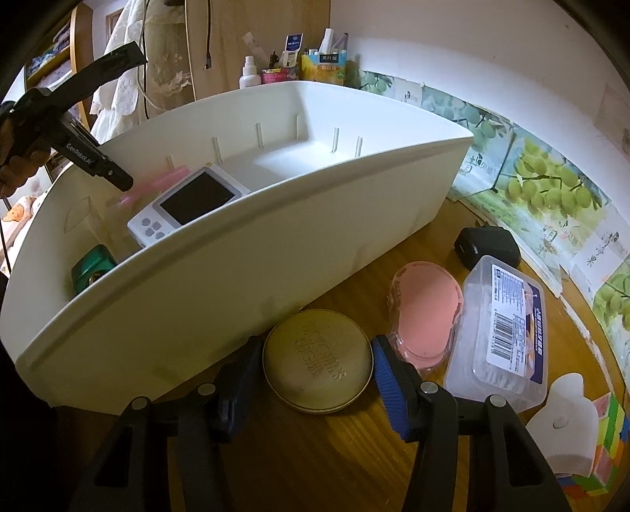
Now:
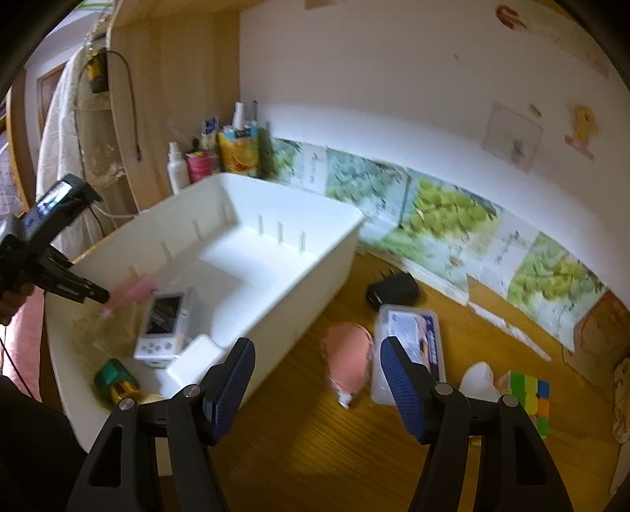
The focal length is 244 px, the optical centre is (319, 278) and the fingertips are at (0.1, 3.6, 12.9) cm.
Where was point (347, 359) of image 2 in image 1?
[426, 315]
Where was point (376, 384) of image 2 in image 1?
[456, 363]
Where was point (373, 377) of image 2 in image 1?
[454, 353]
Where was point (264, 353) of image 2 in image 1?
[308, 263]
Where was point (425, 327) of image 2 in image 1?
[532, 300]
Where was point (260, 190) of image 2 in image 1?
[342, 98]
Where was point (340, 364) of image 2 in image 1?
[415, 319]
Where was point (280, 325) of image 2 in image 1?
[343, 221]
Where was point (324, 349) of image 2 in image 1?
[395, 290]
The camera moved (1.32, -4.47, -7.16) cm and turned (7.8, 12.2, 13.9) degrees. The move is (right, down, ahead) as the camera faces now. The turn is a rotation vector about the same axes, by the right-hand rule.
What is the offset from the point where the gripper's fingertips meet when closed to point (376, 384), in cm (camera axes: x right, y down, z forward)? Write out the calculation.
Match in image 1: (456, 363)
Lens distortion: too large to triangulate
Depth ≈ 19.0 cm
Right of the camera ≈ 4.8 cm
Down from the camera ≈ 9.0 cm
From the fingertips = (right, down, depth) - fingertips = (4.8, 9.0, 19.0) - (0.1, 3.6, 12.9) = (4.7, 5.4, 6.1) cm
Between the fingers? no
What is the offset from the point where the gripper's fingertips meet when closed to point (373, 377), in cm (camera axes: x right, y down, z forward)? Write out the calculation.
Match in image 1: (454, 353)
Lens distortion: too large to triangulate
Depth ≈ 19.9 cm
Right of the camera ≈ 4.8 cm
Down from the camera ≈ 8.7 cm
From the fingertips = (right, down, depth) - fingertips = (4.8, 8.7, 19.9) - (0.1, 3.6, 12.9) = (4.7, 5.1, 7.0) cm
Between the fingers? no
